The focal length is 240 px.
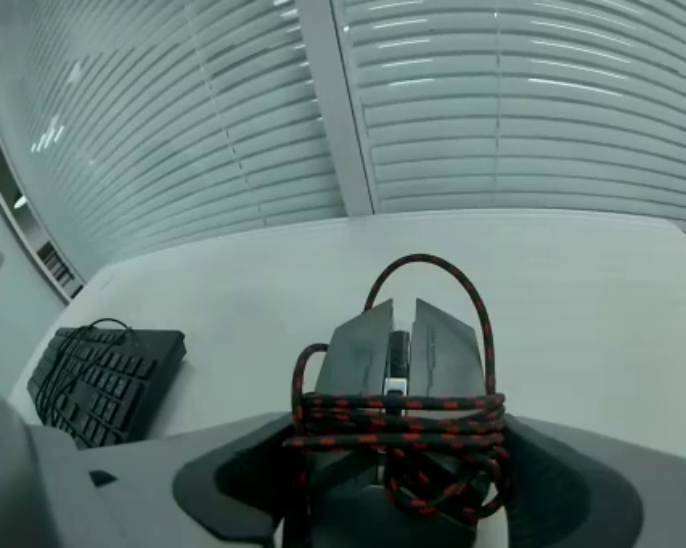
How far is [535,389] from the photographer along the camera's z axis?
17.1 centimetres

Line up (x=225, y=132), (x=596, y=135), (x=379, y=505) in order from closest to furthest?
(x=379, y=505) → (x=596, y=135) → (x=225, y=132)

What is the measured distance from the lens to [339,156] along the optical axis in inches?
16.41

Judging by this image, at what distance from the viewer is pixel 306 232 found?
469 millimetres

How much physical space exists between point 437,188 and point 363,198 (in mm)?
143

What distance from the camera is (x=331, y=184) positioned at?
18.60 inches

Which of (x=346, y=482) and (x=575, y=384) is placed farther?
(x=575, y=384)

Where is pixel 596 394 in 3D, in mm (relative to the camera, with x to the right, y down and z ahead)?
(247, 119, 141)

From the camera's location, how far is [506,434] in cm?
6.8

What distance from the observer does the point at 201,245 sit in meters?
0.568

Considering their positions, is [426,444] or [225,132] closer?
[426,444]

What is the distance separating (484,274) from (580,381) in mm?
178

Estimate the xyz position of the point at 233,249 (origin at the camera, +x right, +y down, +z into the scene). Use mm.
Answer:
(-226, -51, 498)

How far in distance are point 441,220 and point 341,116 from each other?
0.807 feet

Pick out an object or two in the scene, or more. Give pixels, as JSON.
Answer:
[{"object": "black mouse", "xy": [396, 365]}]

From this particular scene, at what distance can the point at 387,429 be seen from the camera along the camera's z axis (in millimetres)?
76

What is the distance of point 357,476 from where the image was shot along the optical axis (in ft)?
0.256

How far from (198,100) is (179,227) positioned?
34.6 cm
